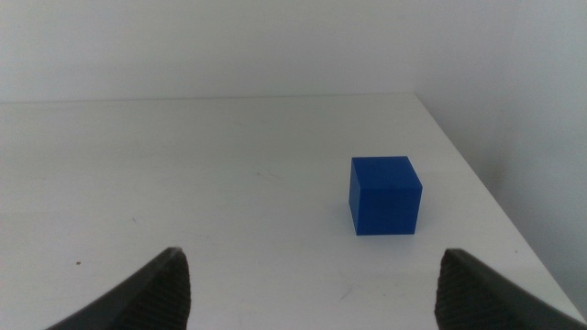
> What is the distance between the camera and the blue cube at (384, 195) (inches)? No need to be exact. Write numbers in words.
Thirteen inches.
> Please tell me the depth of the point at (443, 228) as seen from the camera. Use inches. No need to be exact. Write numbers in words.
Fifteen inches.
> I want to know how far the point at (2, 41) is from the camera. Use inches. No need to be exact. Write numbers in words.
Twenty-three inches.
